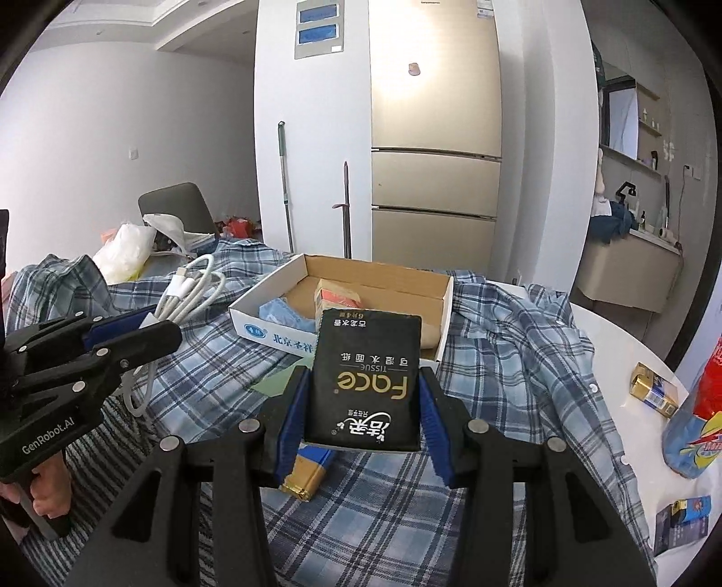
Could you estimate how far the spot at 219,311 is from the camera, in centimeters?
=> 36.9 centimeters
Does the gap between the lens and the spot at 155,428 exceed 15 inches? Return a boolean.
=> False
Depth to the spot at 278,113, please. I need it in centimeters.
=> 144.2 centimeters
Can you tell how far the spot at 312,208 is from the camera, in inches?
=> 67.9 inches
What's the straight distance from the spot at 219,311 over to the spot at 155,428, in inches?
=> 8.3 inches
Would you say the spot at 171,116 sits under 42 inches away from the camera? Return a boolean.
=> False
